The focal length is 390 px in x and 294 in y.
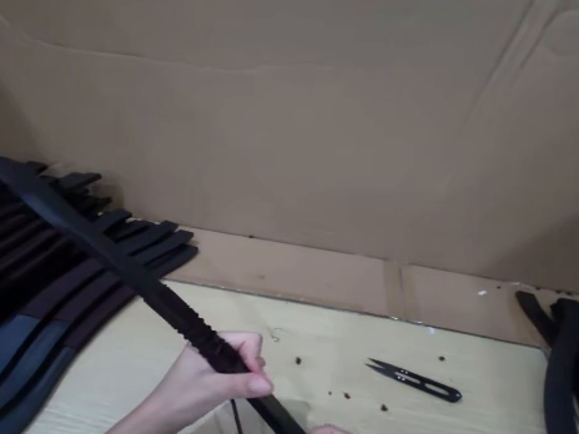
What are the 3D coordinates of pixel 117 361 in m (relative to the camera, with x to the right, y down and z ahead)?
(-0.179, 0.198, 0.363)

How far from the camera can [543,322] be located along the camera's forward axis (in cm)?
53.7

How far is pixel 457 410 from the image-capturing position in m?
0.366

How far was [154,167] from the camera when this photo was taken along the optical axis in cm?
61.7

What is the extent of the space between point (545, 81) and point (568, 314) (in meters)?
0.374

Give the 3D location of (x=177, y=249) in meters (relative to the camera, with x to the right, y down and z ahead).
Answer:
(-0.168, 0.066, 0.570)

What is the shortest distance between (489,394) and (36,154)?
0.757 meters

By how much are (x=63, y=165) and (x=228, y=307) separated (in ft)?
1.342

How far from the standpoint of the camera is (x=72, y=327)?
381 mm

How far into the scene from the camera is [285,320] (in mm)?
463

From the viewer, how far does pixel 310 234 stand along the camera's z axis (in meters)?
0.642

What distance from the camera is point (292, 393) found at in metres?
0.358

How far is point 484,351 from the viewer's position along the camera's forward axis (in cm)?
46.3

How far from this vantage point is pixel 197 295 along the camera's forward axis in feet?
1.614

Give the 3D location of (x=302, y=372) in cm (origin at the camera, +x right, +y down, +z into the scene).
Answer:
(1.4, 22.2, 38.7)

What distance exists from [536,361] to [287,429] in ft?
1.249

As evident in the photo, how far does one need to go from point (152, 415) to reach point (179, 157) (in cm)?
48.4
